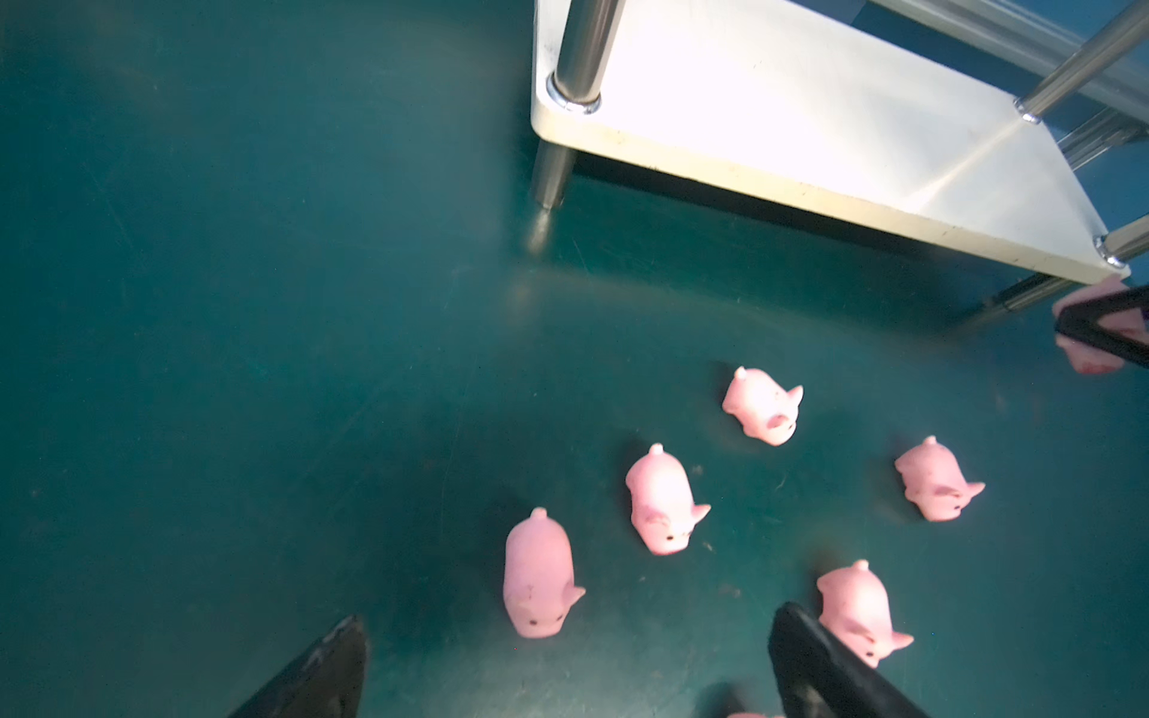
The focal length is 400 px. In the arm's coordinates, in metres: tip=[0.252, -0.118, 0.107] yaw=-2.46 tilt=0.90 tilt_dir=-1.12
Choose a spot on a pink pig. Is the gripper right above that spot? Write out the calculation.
Pink pig: pixel (540, 592)
Going straight down, the gripper lands at: (506, 607)
Gap right in the picture ≈ 0.012 m
Gap up in the picture ≈ 0.006 m
Picture right, in the arm's axes = (cos(yaw), sin(yaw)) = (cos(-2.46), sin(-2.46)) = (-0.777, -0.630)
Picture up, in the arm's axes = (-sin(yaw), cos(yaw)) = (0.630, -0.777)
Move = gap right × picture right + gap up × picture up = 0.012 × (-0.777, -0.630) + 0.006 × (0.630, -0.777) = (-0.006, -0.012) m
Goal = tip + move = (0.252, -0.118) + (-0.006, -0.012) = (0.246, -0.130) m
Distance to move = √((-0.006)² + (-0.012)²) = 0.013 m
Lined up (within 0.02 m)? 0.013 < 0.02, so yes
